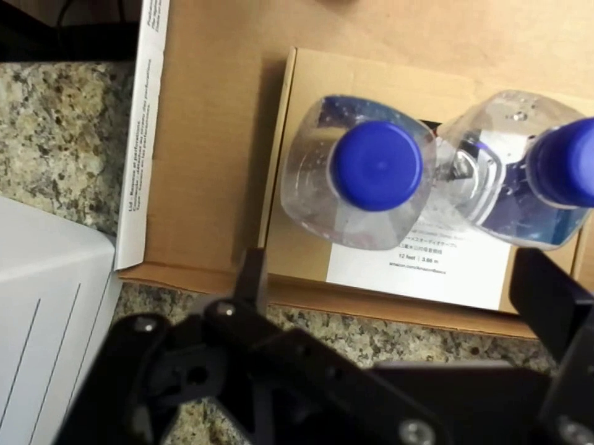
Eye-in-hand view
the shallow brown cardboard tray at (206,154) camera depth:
352 millimeters
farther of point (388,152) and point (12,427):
point (12,427)
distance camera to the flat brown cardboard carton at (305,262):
329 millimeters
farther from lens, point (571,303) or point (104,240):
point (104,240)
